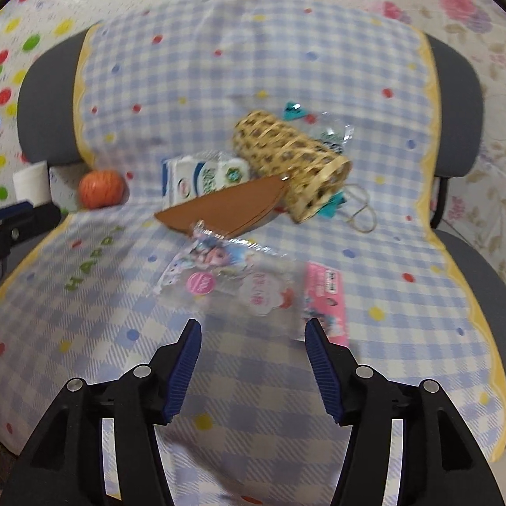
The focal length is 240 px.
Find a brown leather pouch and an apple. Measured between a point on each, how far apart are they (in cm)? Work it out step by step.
Brown leather pouch: at (225, 210), depth ~ 23.0 cm
Apple: at (101, 189), depth ~ 30.3 cm
Gap in the image plane ~ 21.6 cm
Depth gap = 30.3 - 23.0 = 7.3 cm
Total distance = sqrt(gap in the image plane**2 + depth gap**2) = sqrt(21.6**2 + 7.3**2) = 22.8 cm
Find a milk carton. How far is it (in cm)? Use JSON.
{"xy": [202, 175], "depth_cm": 26.3}
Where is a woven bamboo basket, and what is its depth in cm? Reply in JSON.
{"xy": [288, 159], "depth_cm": 22.3}
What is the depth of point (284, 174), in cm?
22.7
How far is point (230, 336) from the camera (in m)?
0.153
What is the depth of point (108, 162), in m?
0.321
